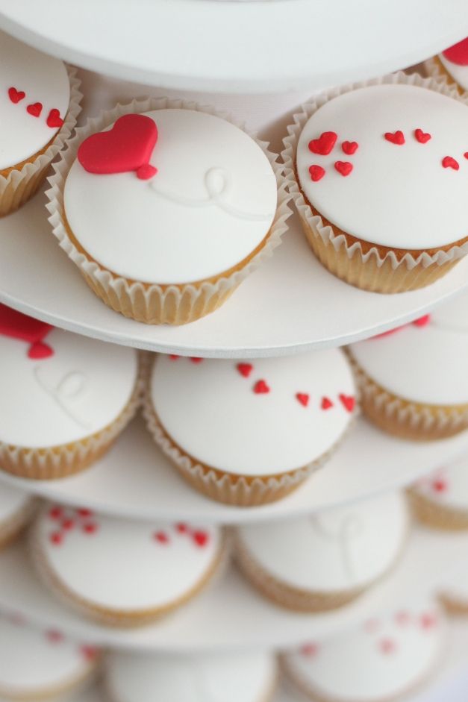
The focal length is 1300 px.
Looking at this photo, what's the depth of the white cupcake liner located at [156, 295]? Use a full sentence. The camera's distance to the white cupcake liner located at [156, 295] comes out to 38.8cm.
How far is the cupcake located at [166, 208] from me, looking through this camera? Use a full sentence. The cupcake located at [166, 208] sits 38.3cm from the camera.
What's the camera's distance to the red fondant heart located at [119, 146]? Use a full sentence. Looking through the camera, the red fondant heart located at [119, 146] is about 38.8cm away.
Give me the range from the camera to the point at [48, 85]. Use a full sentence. From where the picture was taken, the point at [48, 85] is about 40.8cm away.
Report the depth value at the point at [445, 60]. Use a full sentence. The camera sees the point at [445, 60] at a depth of 45.3cm.
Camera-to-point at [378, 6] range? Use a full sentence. The range from the camera to the point at [378, 6] is 35.8cm.
